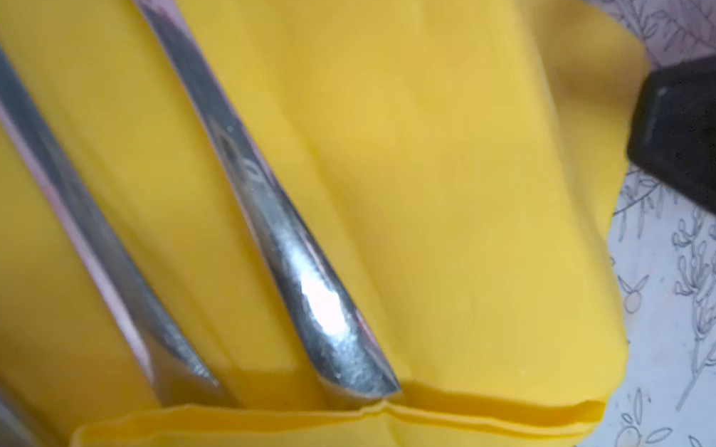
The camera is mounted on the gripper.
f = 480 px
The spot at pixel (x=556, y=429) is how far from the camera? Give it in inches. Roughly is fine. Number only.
4

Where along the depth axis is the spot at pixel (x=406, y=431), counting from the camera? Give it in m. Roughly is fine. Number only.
0.09

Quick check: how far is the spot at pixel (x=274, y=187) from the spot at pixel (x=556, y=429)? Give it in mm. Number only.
80

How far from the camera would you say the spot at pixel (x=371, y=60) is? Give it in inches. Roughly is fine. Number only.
3

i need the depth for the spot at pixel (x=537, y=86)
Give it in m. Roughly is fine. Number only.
0.10

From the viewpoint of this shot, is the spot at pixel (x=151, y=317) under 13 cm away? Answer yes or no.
Yes

